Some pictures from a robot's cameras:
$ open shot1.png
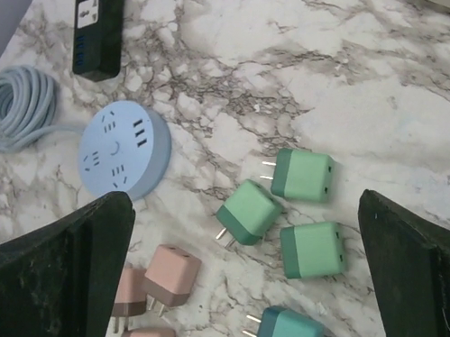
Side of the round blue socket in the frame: left.
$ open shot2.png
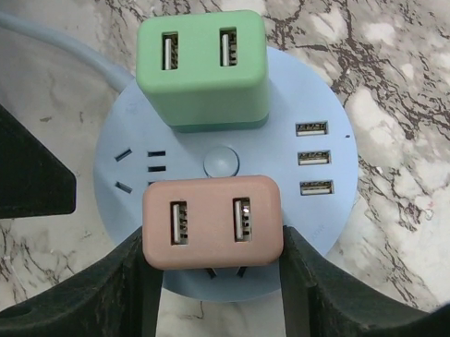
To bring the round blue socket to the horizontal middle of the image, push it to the left.
